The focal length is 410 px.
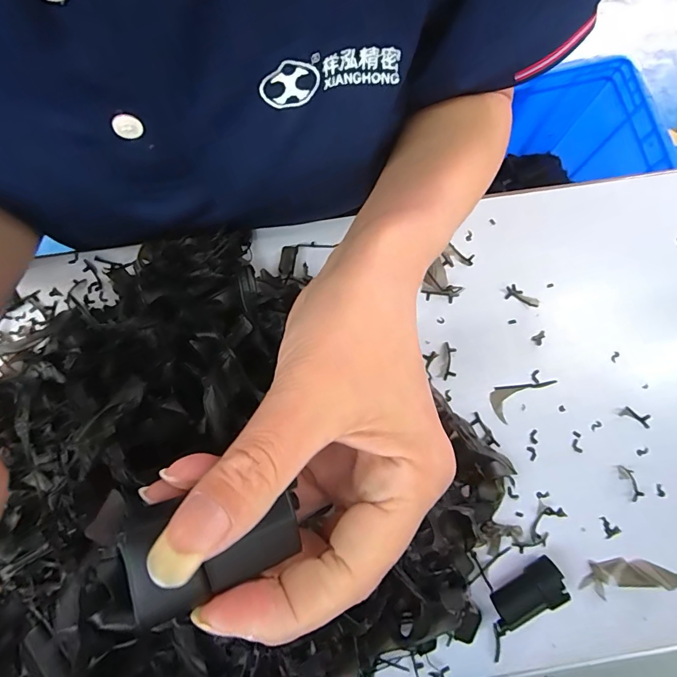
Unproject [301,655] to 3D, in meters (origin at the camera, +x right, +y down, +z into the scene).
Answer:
(-0.018, 0.155, 0.202)

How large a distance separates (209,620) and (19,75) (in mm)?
204

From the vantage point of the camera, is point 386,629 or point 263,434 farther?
point 386,629

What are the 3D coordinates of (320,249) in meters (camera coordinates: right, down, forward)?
(-0.013, -0.062, 0.290)

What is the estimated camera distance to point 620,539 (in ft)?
0.84

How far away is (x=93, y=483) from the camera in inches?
7.24

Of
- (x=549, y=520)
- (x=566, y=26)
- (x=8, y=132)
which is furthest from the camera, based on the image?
(x=549, y=520)

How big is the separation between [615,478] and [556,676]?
0.397 feet

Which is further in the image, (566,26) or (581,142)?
(581,142)

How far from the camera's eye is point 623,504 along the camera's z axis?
10.25 inches

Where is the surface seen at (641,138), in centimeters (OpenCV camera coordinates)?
(58.9, -38.8, 80.5)

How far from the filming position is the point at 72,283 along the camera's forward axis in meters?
0.29

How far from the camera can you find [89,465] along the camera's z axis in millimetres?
186

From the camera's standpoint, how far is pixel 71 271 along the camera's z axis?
28.7 centimetres

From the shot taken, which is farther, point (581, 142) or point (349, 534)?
point (581, 142)

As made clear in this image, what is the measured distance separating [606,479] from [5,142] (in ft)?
1.26

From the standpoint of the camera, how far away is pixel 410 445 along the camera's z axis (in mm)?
123

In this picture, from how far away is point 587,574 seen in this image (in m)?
0.25

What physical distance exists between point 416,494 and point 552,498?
0.616ft

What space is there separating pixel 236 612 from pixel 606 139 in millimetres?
1092

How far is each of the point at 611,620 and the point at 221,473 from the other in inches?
10.83

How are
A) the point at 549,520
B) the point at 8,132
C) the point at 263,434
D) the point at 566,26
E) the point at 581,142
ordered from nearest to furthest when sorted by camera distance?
1. the point at 263,434
2. the point at 8,132
3. the point at 566,26
4. the point at 549,520
5. the point at 581,142

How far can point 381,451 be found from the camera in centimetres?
12.4
